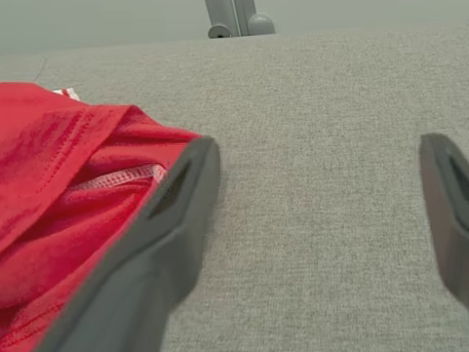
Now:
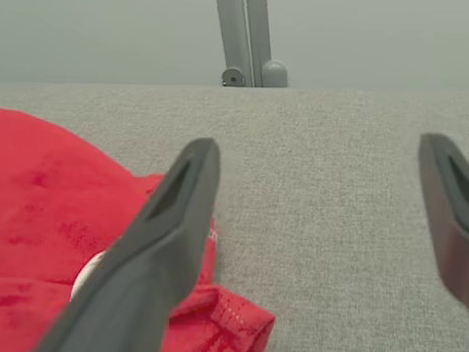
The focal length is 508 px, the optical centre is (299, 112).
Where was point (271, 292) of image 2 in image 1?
[264, 222]
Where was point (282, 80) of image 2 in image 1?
[269, 30]
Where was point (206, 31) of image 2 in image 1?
out of view
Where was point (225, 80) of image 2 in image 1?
[211, 36]
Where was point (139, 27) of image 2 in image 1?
out of view
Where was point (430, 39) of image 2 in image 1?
out of view
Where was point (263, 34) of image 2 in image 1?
out of view
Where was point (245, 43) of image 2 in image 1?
out of view
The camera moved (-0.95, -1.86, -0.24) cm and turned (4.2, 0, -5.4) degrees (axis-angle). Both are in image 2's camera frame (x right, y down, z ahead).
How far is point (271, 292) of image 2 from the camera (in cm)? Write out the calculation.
In image 1: (264, 222)
Lens distortion: small
With the camera's turn undone = (264, 222) rotated by (-4.2, 0, 5.4) degrees = (251, 258)
Shift in y = 258 − 292 = -34 px
Pixels from centre = 258 − 112 = 146 px
Depth = (focal length × move down − pixels from centre × move ahead) / shift = (508 × (-1.86) − 146 × (-0.24)) / (-34) = (-944.88 − (-35.04)) / (-34) = -909.84 / (-34) = 26.8 cm
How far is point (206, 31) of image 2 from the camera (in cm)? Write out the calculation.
In image 1: out of view, so can't triangulate
Depth ≈ 75.5 cm
